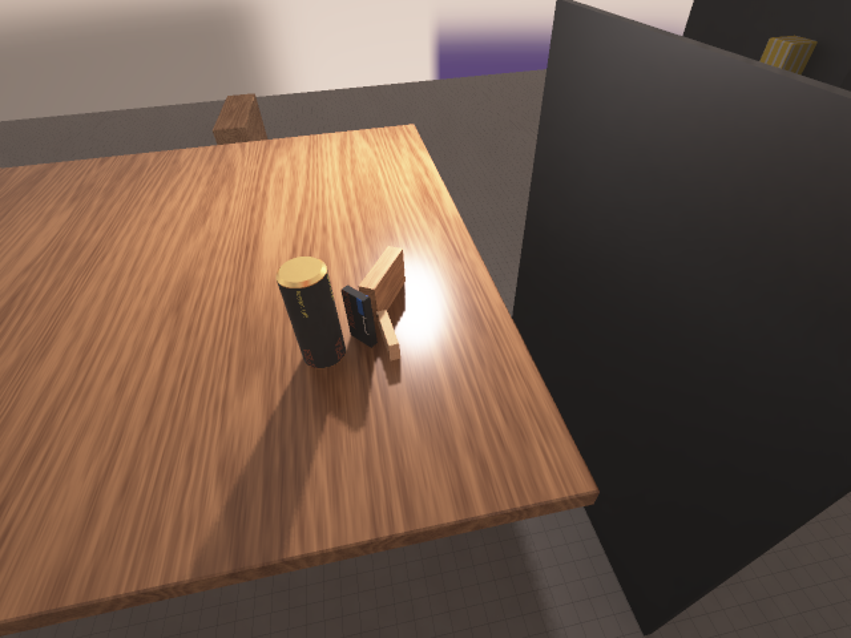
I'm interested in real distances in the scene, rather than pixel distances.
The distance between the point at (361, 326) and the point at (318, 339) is 0.063 metres.
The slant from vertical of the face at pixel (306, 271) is 89 deg.
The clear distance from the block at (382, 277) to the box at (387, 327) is 0.006 metres.
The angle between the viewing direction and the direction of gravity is 47 deg.
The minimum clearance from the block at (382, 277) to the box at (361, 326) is 0.023 metres.
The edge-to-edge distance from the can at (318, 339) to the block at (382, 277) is 0.050 metres.
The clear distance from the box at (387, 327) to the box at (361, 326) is 0.008 metres.
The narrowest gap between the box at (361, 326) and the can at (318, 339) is 0.017 metres.
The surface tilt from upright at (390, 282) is 0 deg.
